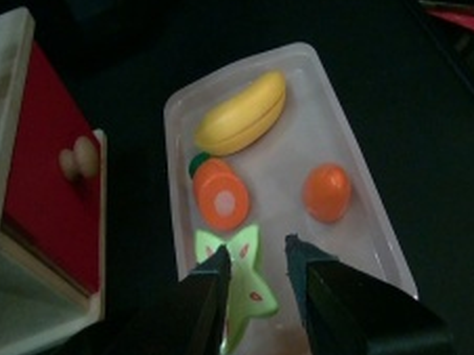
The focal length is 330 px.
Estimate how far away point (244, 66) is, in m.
0.311
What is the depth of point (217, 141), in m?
0.263
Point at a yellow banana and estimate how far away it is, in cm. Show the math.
Pixel: (240, 116)
Edge pixels: (199, 148), (285, 89)
Size in the image = √((285 − 199)² + (148 − 89)²) = 104 px
True size ≈ 8.1 cm
Distance = focal length × true size / size in the image = 330 × 8.1 / 104 = 25.7 cm
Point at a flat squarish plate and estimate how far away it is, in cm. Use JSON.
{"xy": [357, 166], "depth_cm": 24.2}
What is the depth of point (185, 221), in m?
0.259
